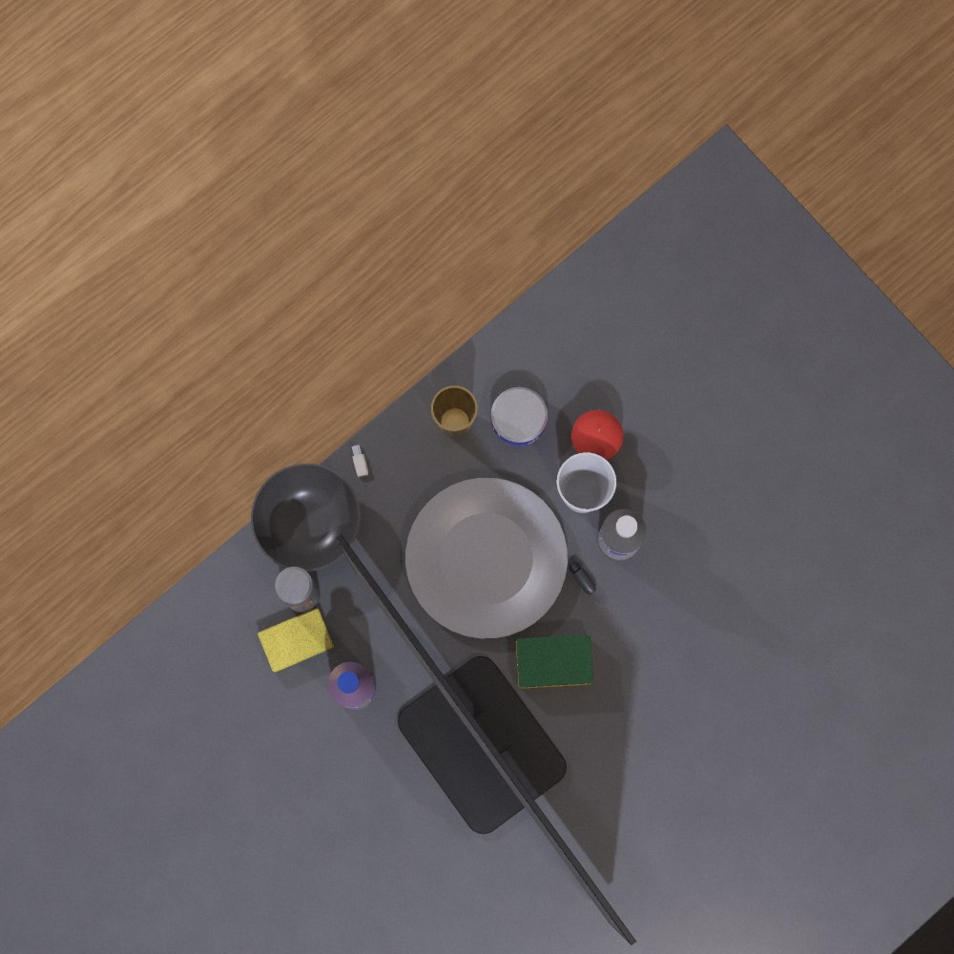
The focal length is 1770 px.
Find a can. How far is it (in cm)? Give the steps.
Location: (519, 416)
Edge pixels: (519, 387), (519, 445)
Size in the image = 445 − 387 = 58 px
Actual size ≈ 8.7 cm
Depth = focal length × actual size ÷ size in the image = 1770 × 8.7 ÷ 58 = 265.5 cm
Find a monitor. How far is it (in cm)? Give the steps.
Location: (466, 755)
Edge pixels: (350, 563), (620, 934)
Size in the image = √((620 − 350)² + (934 − 563)²) = 459 px
Actual size ≈ 60.8 cm
Depth = focal length × actual size ÷ size in the image = 1770 × 60.8 ÷ 459 = 234.5 cm
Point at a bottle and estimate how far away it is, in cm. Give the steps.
Location: (621, 534)
Edge pixels: (604, 523), (639, 547)
Size in the image = √((639 − 604)² + (547 − 523)²) = 42 px
Actual size ≈ 6.1 cm
Depth = focal length × actual size ÷ size in the image = 1770 × 6.1 ÷ 42 = 257.1 cm
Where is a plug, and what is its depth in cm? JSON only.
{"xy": [582, 578], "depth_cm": 262.2}
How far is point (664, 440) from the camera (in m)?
2.678
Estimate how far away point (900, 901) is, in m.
2.561
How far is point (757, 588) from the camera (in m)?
2.639
